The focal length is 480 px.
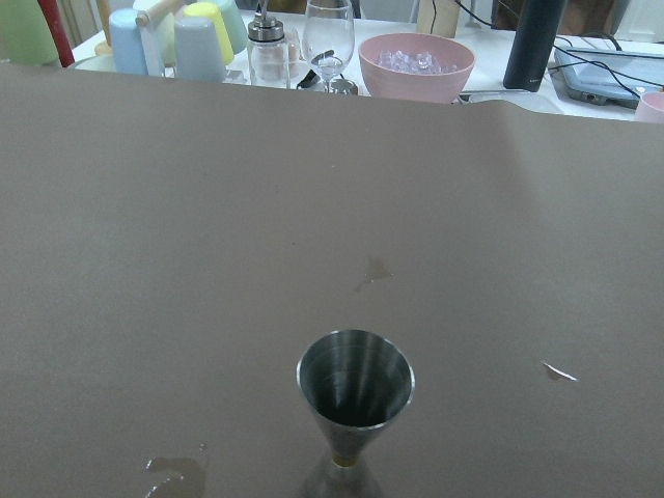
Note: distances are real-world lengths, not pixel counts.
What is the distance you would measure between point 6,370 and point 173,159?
0.278m

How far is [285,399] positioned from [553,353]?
195mm

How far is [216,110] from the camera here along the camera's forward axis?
24.28 inches

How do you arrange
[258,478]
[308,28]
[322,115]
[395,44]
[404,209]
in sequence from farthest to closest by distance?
1. [395,44]
2. [308,28]
3. [322,115]
4. [404,209]
5. [258,478]

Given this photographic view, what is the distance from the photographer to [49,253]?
1.352ft

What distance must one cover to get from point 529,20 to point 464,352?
2.435ft

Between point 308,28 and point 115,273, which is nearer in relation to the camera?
point 115,273

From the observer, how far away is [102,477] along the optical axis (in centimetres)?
27.4

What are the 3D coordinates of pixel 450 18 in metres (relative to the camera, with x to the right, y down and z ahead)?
(0.275, -0.545, 1.123)

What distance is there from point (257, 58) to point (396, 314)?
48.4 centimetres

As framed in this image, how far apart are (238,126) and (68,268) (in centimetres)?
27.2

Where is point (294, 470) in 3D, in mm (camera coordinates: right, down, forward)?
(-22, 128, 281)

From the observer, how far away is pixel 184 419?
303mm

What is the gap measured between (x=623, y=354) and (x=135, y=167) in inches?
18.97

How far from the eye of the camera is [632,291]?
1.310ft

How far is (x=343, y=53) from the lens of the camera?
2.304 feet

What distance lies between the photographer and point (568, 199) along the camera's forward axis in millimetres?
494

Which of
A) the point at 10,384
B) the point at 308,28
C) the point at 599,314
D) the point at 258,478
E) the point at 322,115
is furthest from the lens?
the point at 308,28

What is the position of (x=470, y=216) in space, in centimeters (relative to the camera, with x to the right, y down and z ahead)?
(13.4, -3.4, 46.9)

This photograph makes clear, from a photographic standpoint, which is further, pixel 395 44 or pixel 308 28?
pixel 395 44

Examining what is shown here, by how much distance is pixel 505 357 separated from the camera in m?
0.346

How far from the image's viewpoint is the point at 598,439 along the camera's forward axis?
11.85 inches

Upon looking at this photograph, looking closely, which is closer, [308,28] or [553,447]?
[553,447]
